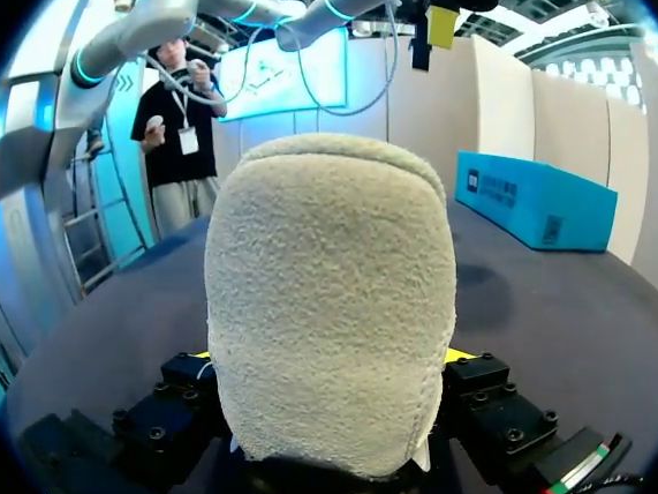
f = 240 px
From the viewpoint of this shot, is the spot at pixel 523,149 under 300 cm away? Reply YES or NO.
YES
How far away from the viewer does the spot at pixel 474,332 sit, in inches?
6.2 in
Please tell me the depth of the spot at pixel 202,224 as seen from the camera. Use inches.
17.3 in
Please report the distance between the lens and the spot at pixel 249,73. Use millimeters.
1428 mm
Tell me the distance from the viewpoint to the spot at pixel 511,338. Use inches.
5.6 in
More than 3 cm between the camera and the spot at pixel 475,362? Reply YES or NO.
YES
